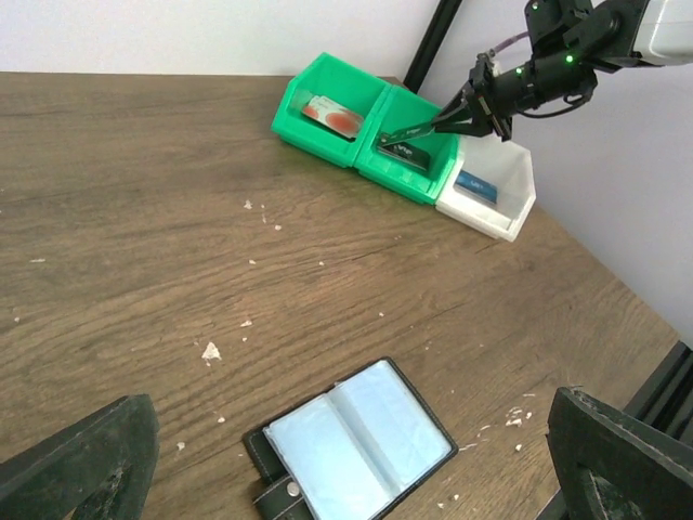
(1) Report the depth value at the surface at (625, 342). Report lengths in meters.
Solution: 0.558 meters
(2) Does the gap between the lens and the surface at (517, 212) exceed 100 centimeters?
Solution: no
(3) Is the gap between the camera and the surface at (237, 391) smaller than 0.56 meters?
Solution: yes
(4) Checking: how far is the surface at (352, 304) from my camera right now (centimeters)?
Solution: 44.2 centimeters
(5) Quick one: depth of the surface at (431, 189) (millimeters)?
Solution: 567 millimeters
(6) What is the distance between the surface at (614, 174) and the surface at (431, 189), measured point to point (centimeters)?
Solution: 34.5 centimeters
